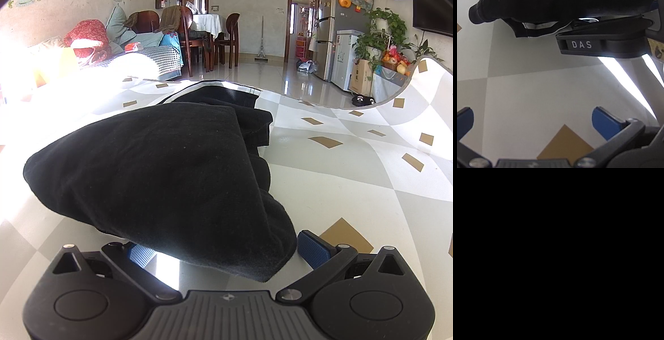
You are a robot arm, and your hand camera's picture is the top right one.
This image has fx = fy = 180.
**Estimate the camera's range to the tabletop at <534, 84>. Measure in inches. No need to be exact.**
8 in

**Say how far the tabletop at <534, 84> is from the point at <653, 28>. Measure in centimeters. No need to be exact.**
13 cm

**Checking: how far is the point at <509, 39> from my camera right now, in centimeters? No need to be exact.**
22 cm

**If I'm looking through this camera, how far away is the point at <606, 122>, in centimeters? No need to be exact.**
12 cm

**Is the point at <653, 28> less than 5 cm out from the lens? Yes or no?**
no

